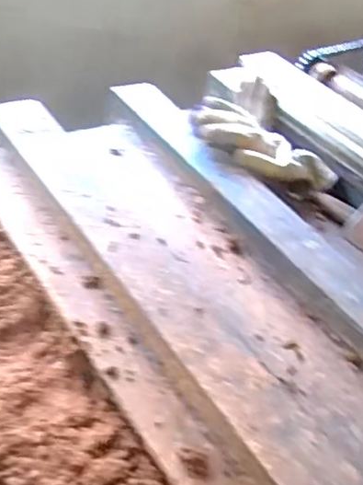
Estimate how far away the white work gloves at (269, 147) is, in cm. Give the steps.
Edges: (241, 80), (328, 191)
Physical size ~ 18.3 cm
Size in pixels = sqrt((328 - 241)**2 + (191 - 80)**2) = 141 px
Focal length ~ 590 px
Distance = focal length * physical size / size in pixels = 590 * 18.3 / 141 = 76.6 cm
